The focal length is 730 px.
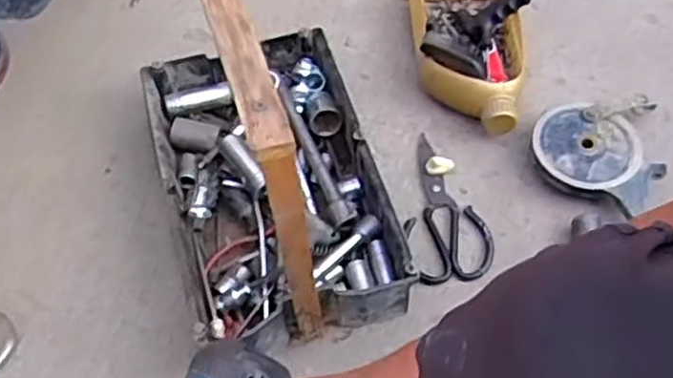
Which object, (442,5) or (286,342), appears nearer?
(286,342)

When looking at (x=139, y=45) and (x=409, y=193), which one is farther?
(x=139, y=45)

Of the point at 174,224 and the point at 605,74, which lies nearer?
the point at 174,224

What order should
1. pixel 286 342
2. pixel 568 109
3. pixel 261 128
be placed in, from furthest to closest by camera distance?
1. pixel 568 109
2. pixel 286 342
3. pixel 261 128

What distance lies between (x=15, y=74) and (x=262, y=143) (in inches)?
24.07

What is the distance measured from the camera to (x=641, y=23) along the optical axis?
2.973 ft

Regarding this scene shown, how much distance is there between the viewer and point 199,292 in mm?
730

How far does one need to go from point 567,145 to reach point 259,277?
0.366 meters

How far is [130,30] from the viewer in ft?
3.109

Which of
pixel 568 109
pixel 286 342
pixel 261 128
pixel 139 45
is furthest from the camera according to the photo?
pixel 139 45

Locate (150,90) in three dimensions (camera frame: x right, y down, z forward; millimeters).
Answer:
(-210, -112, 853)

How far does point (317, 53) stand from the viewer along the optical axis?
87.7cm

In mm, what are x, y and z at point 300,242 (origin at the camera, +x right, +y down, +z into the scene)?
(-27, 44, 584)

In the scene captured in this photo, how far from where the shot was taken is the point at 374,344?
28.99 inches

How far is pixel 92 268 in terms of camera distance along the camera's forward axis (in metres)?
0.812

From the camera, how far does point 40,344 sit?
757mm

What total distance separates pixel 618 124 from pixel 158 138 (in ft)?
1.687

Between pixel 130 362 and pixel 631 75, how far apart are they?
0.655 m

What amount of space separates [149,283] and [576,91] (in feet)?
1.795

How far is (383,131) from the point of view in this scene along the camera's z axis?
2.859 feet

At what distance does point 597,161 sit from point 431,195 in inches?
7.34

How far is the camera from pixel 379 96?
2.940 feet

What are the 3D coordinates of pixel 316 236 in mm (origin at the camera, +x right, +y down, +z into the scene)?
(-19, 51, 771)
